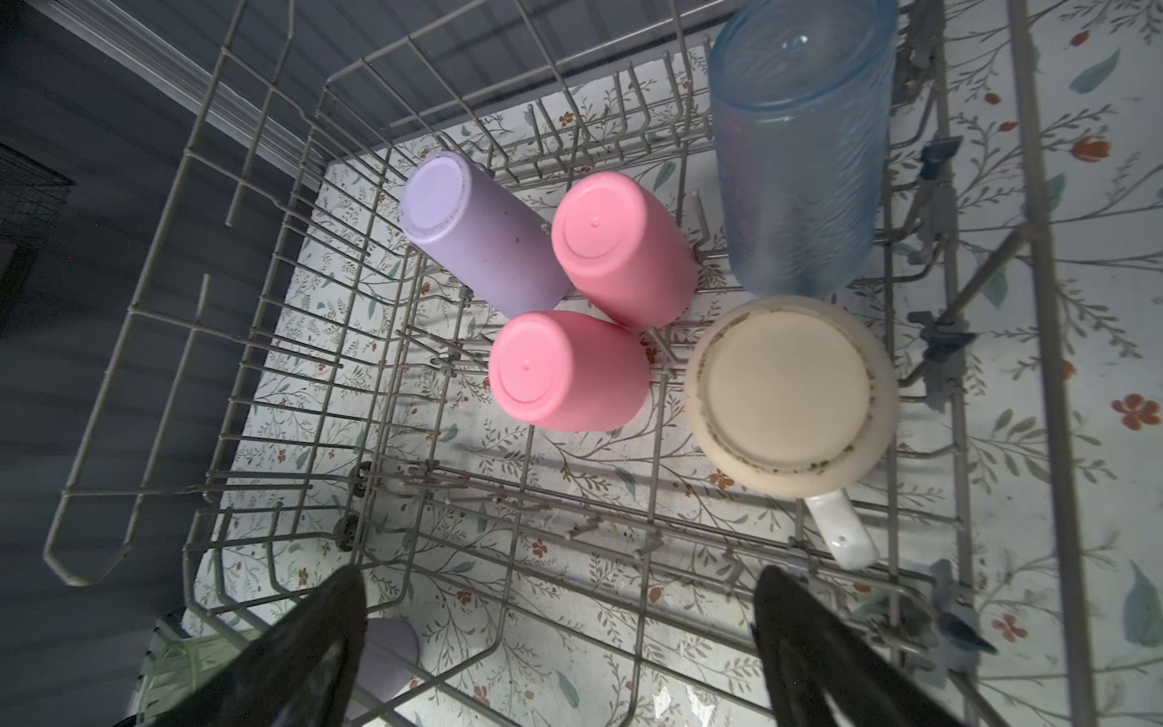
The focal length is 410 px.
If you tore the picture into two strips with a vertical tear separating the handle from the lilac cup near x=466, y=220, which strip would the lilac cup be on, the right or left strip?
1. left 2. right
1. left
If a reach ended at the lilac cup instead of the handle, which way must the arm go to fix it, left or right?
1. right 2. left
1. right
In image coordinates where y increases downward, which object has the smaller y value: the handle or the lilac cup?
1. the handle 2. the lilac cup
2. the lilac cup
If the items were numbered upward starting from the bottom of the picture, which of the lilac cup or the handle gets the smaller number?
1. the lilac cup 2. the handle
2. the handle
